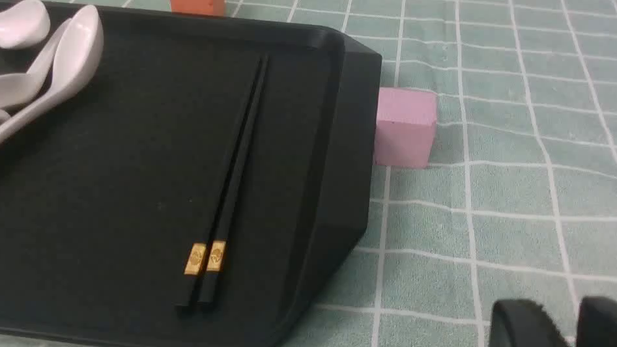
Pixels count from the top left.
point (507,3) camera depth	54.3 cm
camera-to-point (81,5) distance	48.5 cm
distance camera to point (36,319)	27.4 cm
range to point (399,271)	29.8 cm
